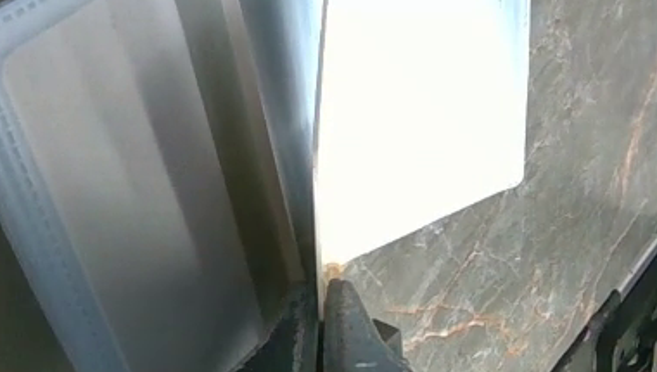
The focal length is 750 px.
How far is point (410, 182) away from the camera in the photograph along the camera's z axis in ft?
0.587

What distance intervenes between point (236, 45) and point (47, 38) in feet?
0.125

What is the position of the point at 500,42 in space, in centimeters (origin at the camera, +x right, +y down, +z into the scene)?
(4.0, -3.3, 17.3)

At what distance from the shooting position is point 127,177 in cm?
11.2

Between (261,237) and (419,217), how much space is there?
5.9 centimetres

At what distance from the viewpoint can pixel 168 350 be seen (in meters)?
0.122

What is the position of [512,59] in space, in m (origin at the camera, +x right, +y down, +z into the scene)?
(0.044, -0.030, 0.178)

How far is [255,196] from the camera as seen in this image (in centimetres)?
13.5

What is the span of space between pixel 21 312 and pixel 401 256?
0.401 ft

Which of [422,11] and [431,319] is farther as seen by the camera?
[431,319]

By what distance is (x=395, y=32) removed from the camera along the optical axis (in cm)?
15.7

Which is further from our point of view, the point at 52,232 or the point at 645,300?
the point at 645,300

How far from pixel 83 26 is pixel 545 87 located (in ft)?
0.612

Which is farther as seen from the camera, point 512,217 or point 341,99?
point 512,217

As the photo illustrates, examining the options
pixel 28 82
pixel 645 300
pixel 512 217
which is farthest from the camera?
pixel 645 300

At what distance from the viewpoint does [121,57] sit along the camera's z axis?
109 millimetres

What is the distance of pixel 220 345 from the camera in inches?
5.12

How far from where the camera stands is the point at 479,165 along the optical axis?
0.190 meters

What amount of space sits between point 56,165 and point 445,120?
100mm

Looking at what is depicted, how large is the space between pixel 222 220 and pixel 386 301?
9.8 centimetres

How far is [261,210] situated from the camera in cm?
13.6

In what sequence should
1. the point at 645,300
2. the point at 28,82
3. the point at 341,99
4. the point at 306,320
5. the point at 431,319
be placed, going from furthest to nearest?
the point at 645,300 → the point at 431,319 → the point at 341,99 → the point at 306,320 → the point at 28,82

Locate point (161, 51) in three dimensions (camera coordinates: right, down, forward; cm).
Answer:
(-2.6, -2.1, 11.5)
